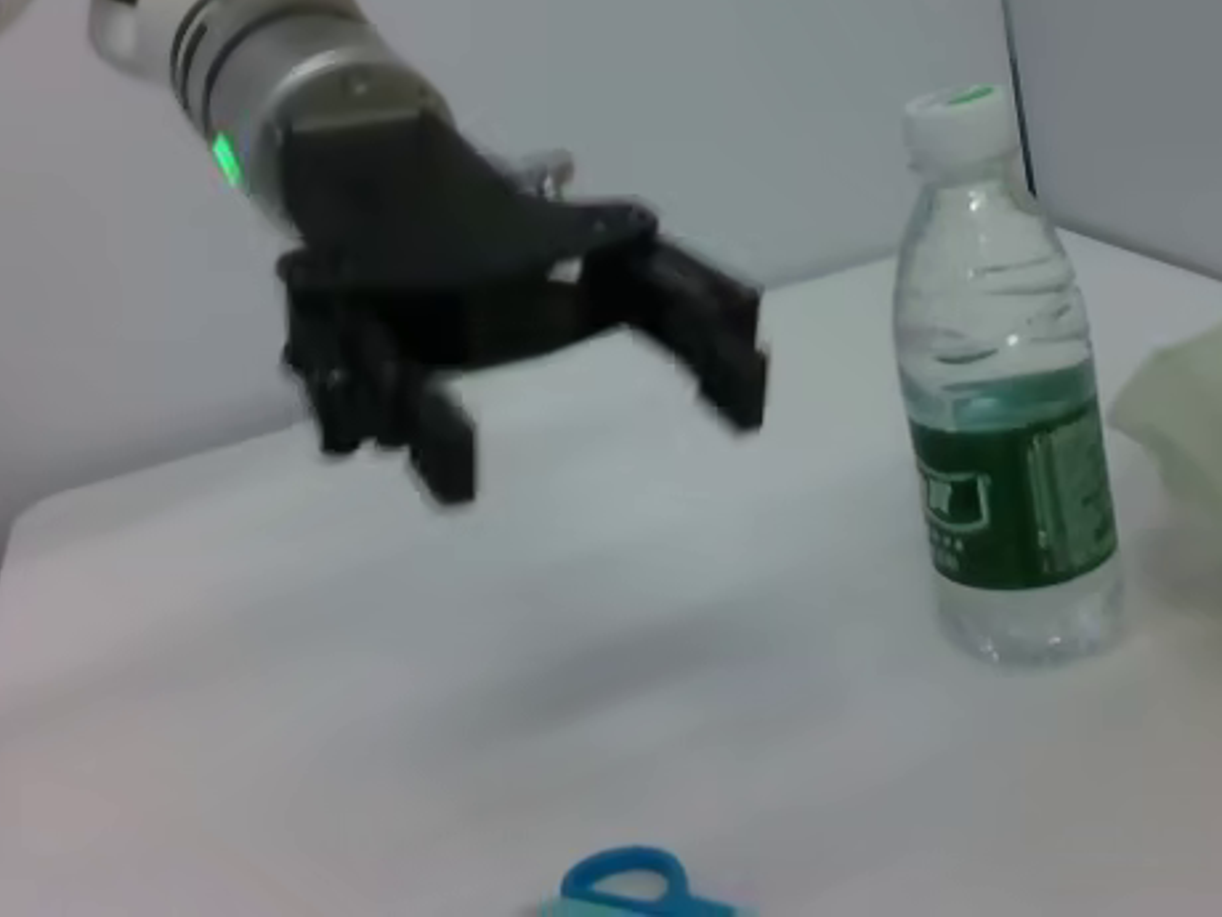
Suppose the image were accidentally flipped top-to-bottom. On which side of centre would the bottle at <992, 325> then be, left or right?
right

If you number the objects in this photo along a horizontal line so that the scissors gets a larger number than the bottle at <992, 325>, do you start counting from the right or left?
right

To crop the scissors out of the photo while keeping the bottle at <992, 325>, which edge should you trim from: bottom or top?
bottom

